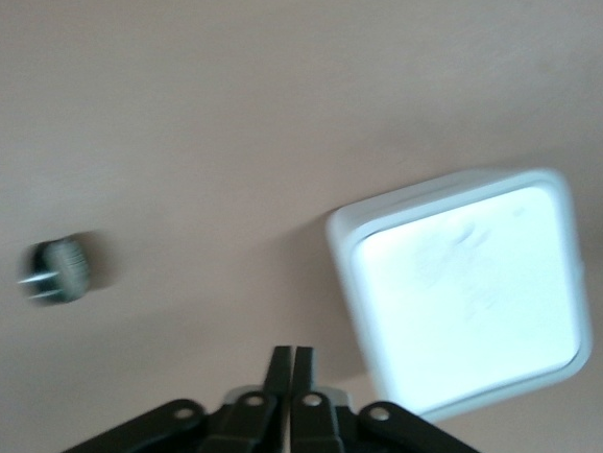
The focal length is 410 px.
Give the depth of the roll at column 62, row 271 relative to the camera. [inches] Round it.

Estimated at 13 in.

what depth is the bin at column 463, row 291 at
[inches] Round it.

10 in or so.

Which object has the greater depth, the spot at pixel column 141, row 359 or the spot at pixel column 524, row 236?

That's the spot at pixel column 141, row 359.

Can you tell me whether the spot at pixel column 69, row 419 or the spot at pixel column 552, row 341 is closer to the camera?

The spot at pixel column 552, row 341.

